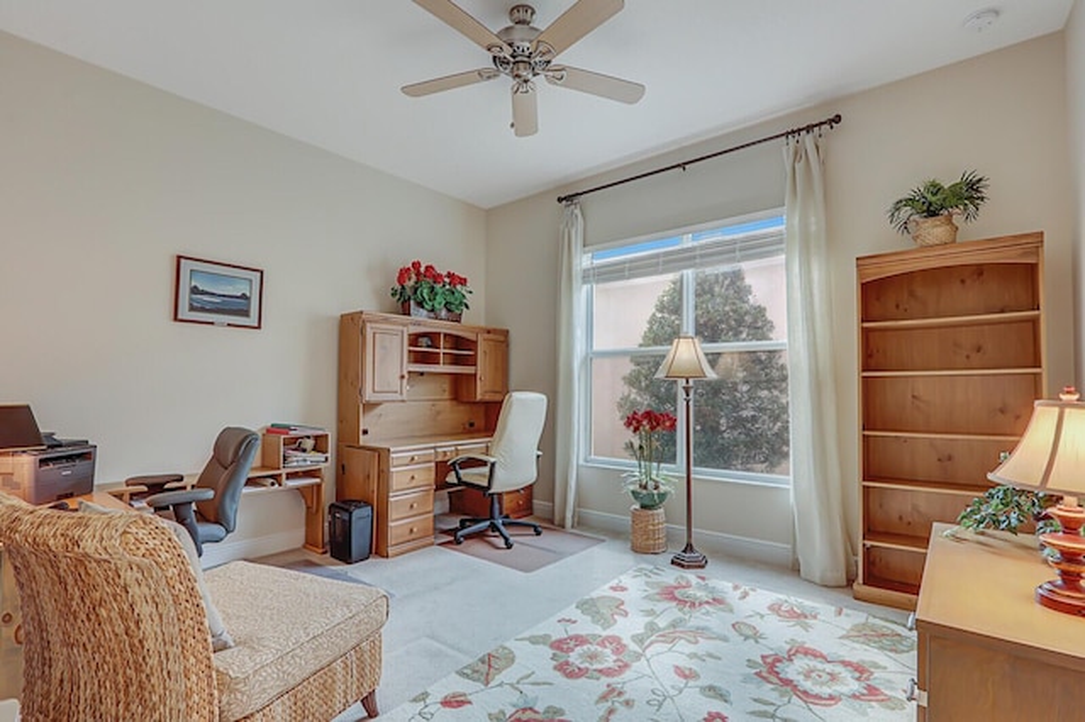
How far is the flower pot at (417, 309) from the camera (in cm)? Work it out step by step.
Endpoints: (399, 305), (437, 315)
True size ≈ 33.1 cm
Size in the image = √((437 − 399)² + (315 − 305)²) = 39 px
Focal length ≈ 520 px
Distance from the camera = focal length × true size ÷ size in the image = 520 × 33.1 ÷ 39 = 441.3 cm
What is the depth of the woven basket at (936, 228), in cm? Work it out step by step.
Endpoints: (910, 234), (958, 227)
True size ≈ 25.3 cm
Size in the image = √((958 − 910)² + (234 − 227)²) = 49 px
Distance from the camera = focal length × true size ÷ size in the image = 520 × 25.3 ÷ 49 = 268.5 cm
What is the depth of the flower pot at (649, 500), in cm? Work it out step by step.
Endpoints: (630, 494), (668, 494)
True size ≈ 27.8 cm
Size in the image = 668 − 630 = 38 px
Distance from the camera = focal length × true size ÷ size in the image = 520 × 27.8 ÷ 38 = 380.4 cm
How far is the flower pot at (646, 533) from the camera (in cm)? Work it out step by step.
Endpoints: (647, 508), (647, 554)
True size ≈ 33.0 cm
Size in the image = 554 − 508 = 46 px
Distance from the camera = focal length × true size ÷ size in the image = 520 × 33.0 ÷ 46 = 373.0 cm
